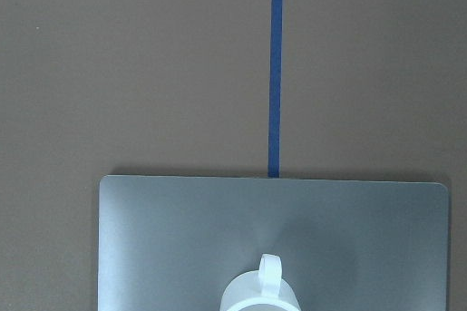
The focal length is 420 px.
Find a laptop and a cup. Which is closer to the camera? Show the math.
Laptop: at (182, 251), depth ≈ 37.4 cm
Cup: at (264, 302), depth ≈ 30.5 cm
Depths: 30.5 < 37.4
Answer: cup
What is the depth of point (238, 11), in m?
0.380
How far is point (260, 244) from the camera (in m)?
0.370
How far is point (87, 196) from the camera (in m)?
0.389
